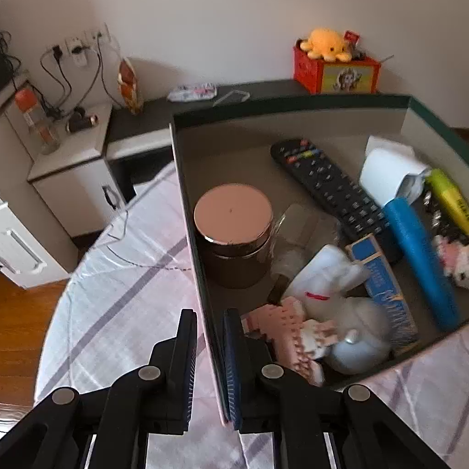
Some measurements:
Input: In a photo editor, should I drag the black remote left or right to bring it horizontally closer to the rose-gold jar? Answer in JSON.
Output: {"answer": "left"}
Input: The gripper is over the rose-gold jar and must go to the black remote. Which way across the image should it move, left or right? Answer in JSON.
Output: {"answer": "right"}
